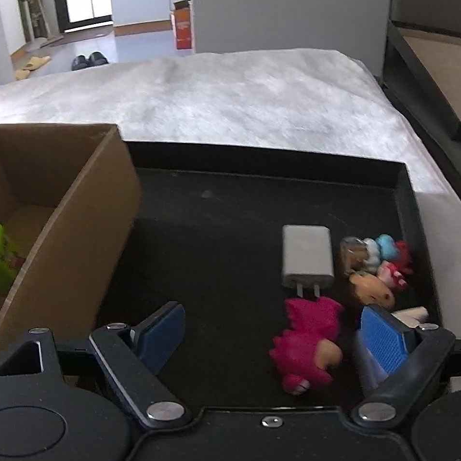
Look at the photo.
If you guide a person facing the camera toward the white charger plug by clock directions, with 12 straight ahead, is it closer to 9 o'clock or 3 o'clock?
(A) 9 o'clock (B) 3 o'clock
A
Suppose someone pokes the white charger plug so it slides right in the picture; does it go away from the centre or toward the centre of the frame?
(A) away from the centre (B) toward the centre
A
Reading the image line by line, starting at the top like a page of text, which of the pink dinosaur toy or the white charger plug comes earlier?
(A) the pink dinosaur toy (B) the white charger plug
B
